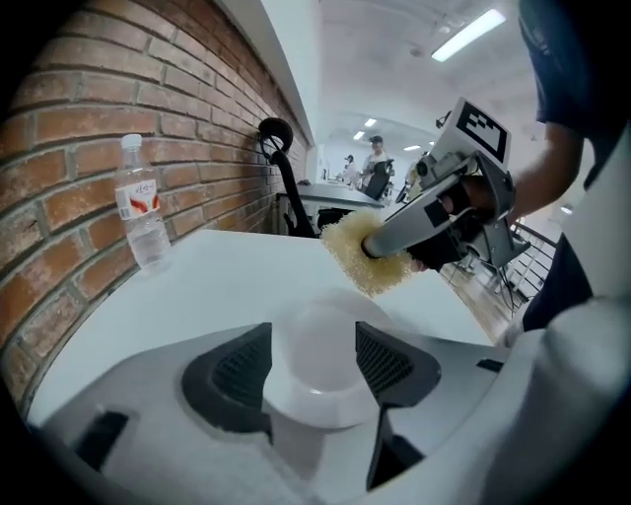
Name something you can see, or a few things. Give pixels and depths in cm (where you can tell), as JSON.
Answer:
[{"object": "sponge", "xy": [360, 257], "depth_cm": 13.6}, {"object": "clear water bottle", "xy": [143, 207]}, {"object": "small white plate", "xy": [316, 340], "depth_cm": 13.9}]

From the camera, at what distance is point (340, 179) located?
11.921 ft

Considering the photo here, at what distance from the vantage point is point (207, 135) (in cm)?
30.3

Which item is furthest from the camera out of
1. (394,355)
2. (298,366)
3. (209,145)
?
(209,145)

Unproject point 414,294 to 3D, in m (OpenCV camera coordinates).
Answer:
(0.157, 0.068, 0.206)

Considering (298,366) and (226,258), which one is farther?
(226,258)

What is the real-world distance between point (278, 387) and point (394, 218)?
0.170 metres

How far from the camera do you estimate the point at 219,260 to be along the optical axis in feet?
0.809

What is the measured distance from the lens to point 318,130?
2.035 meters

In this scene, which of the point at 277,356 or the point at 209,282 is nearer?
the point at 277,356

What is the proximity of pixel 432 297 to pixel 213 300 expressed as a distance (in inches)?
12.82

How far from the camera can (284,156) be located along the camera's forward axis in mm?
470

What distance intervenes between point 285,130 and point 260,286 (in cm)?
60.2

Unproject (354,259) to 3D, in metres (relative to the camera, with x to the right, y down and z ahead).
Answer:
(0.036, 0.008, 0.136)

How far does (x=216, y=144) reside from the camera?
0.350 meters

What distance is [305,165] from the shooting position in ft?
7.485

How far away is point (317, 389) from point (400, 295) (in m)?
0.173

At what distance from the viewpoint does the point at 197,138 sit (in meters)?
0.273
